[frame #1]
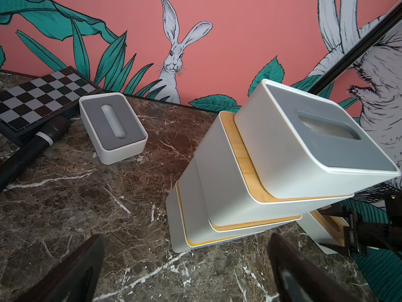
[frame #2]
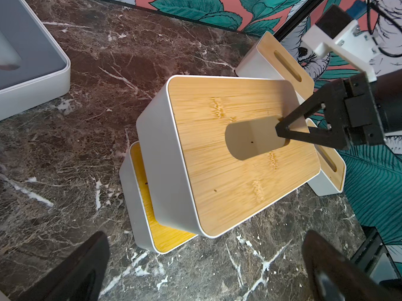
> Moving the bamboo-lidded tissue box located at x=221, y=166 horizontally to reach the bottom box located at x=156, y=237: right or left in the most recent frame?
left
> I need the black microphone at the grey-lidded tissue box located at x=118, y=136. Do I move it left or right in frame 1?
right
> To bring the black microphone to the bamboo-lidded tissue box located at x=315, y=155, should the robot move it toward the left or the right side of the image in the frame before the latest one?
right
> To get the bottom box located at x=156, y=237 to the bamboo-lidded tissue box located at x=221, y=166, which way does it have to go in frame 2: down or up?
up
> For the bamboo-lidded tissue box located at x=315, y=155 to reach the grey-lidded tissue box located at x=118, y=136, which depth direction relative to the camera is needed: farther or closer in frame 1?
farther
